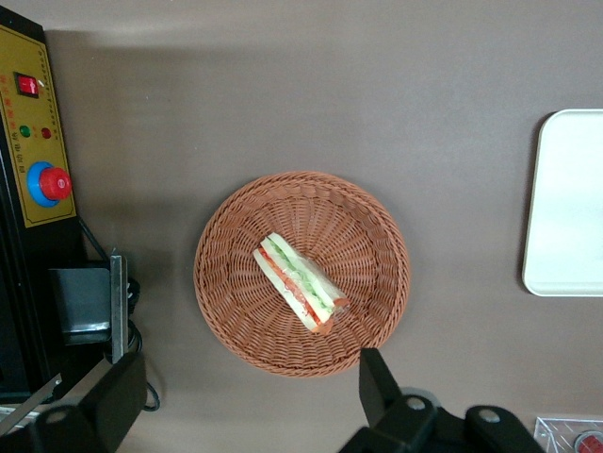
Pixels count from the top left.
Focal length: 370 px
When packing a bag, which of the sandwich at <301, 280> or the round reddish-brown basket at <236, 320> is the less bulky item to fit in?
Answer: the sandwich
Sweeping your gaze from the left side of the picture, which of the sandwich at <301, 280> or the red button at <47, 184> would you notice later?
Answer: the sandwich
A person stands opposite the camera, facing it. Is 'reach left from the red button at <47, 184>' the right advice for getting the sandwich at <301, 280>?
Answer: yes
